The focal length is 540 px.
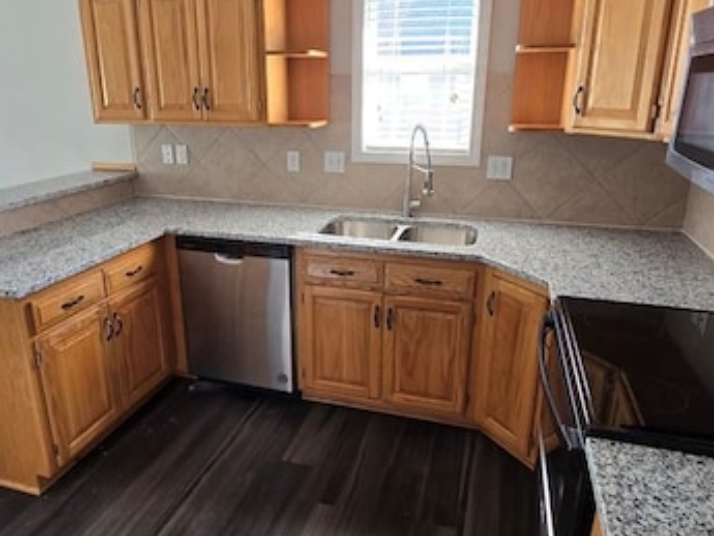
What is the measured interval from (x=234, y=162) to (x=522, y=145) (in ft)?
5.33

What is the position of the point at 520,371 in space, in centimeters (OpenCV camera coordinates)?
(67, 43, 226)

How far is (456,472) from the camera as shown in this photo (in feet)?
7.69

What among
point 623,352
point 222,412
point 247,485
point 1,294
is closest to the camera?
point 623,352

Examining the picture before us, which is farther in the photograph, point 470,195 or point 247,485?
point 470,195

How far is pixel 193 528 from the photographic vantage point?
2005mm

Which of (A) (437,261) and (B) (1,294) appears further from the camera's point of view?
(A) (437,261)

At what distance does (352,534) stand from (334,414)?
2.51 ft

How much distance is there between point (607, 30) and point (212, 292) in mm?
2118

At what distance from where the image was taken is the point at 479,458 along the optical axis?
2434 millimetres

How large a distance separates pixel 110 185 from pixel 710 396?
3.06 metres

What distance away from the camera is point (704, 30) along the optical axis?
1.47 m

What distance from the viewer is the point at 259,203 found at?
3.19 m

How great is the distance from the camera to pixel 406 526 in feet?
6.75

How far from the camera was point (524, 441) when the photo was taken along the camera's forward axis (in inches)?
91.0

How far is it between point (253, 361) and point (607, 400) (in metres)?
1.90

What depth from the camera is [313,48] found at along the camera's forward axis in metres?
2.88

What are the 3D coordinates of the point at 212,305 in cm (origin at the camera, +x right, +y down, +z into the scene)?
(-75, 19, 274)

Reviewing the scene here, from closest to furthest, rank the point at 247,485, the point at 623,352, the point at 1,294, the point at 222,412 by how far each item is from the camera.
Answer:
1. the point at 623,352
2. the point at 1,294
3. the point at 247,485
4. the point at 222,412

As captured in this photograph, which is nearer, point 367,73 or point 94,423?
point 94,423

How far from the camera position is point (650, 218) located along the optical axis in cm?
268

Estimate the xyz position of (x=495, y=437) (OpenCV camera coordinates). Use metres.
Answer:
(0.62, 0.77, 2.47)

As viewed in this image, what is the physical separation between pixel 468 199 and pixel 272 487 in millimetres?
1733
